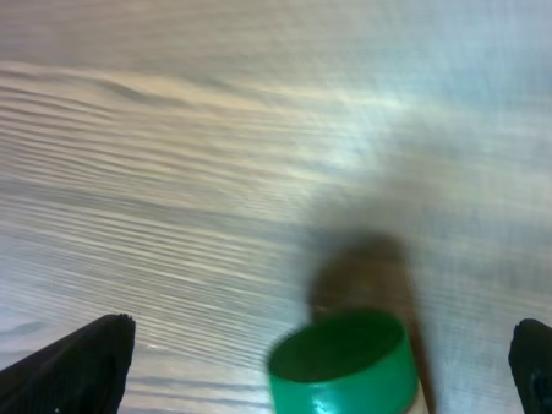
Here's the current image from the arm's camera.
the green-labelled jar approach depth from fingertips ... 41 mm.
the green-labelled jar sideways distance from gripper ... Right: 7 mm.
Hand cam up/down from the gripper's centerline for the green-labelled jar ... Down.
